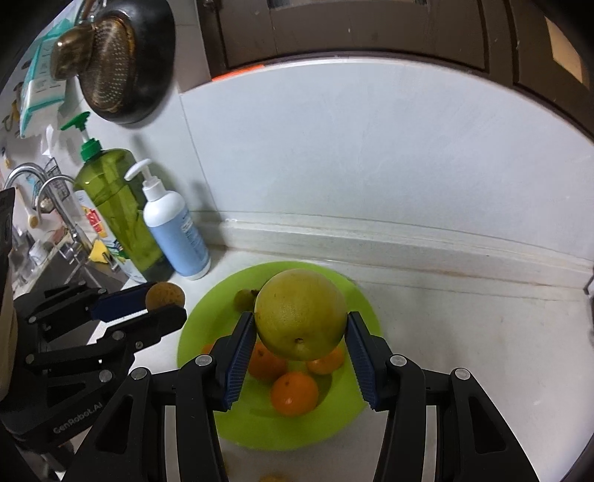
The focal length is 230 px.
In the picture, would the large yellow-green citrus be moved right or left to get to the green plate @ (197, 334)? Left
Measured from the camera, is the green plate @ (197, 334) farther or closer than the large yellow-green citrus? Farther
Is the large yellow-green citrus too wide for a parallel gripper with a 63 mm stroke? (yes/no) No
